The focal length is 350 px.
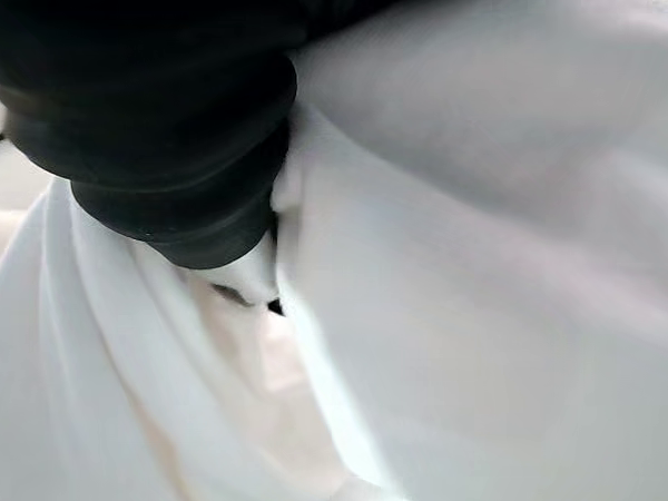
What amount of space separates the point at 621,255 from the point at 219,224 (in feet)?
0.231

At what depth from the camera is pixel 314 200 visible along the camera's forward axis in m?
0.066

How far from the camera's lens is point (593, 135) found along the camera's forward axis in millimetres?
63

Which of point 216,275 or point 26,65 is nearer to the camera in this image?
point 26,65

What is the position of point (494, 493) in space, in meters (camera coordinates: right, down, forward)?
(0.030, 0.046, 0.066)

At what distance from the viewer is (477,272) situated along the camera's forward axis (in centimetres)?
6.5

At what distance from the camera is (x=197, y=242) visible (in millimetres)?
65

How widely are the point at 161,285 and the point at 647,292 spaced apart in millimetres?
96

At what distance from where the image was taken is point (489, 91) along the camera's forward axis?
0.064 metres

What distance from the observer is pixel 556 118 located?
63 millimetres

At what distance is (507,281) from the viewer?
0.064 m

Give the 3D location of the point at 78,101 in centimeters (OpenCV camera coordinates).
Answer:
(-3.3, -1.9, 4.4)

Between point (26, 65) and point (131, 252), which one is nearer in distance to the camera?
point (26, 65)

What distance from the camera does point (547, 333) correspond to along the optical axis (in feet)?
0.208

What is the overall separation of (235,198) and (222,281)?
0.028 meters

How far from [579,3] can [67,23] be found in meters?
0.075

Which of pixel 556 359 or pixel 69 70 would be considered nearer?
pixel 69 70

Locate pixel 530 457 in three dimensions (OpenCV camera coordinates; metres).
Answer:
(0.036, 0.038, 0.065)

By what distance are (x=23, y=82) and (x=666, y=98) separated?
9.5cm

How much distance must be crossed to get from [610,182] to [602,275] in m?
0.016

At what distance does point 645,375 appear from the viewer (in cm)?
5.9
